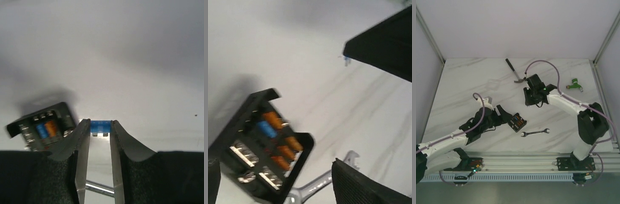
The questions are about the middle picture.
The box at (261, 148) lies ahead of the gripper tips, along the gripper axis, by 5.4 cm.
